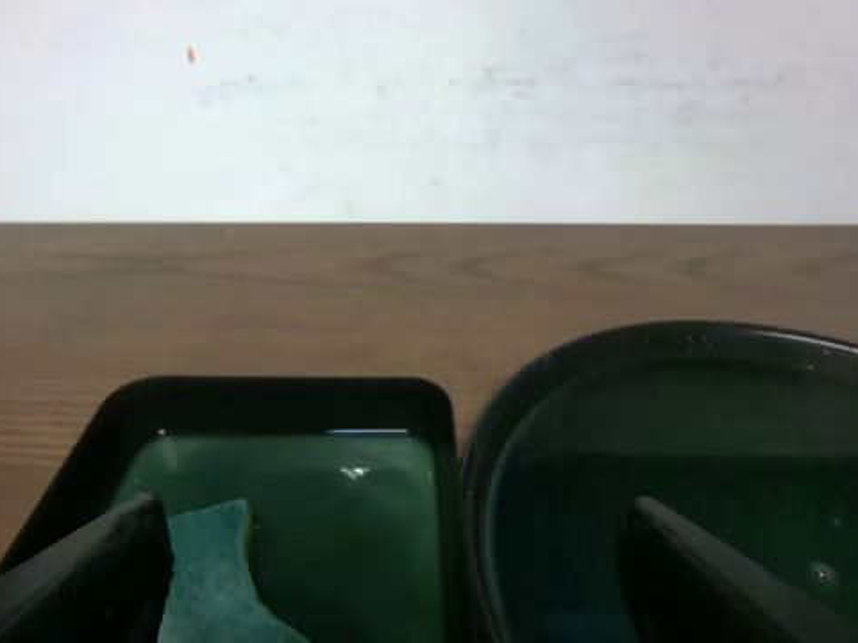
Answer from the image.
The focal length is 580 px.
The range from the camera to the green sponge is 22.1 centimetres.
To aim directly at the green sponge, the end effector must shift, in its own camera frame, down.
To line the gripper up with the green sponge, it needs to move 6.7 centimetres left.
